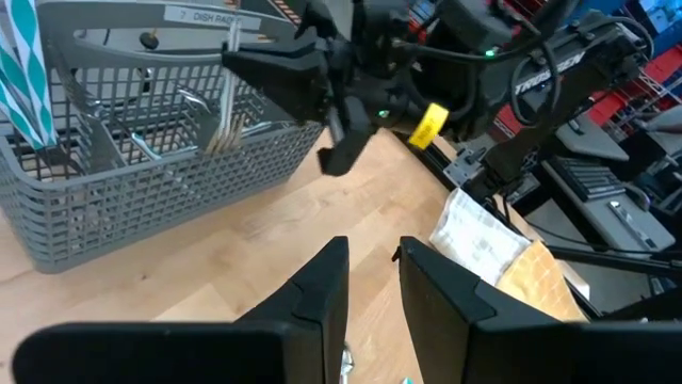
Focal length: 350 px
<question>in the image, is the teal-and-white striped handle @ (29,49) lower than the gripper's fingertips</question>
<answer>No.</answer>
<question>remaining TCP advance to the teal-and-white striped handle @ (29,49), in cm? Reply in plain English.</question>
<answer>The along-axis distance from the fingertips to the teal-and-white striped handle @ (29,49) works out to 12.2 cm.</answer>
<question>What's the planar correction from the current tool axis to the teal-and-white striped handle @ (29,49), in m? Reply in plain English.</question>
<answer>The in-plane displacement from the gripper axis to the teal-and-white striped handle @ (29,49) amounts to 0.196 m left and 0.067 m up.</answer>
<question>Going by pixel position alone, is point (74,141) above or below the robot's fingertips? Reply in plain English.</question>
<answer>In the picture, point (74,141) is above the robot's fingertips.</answer>
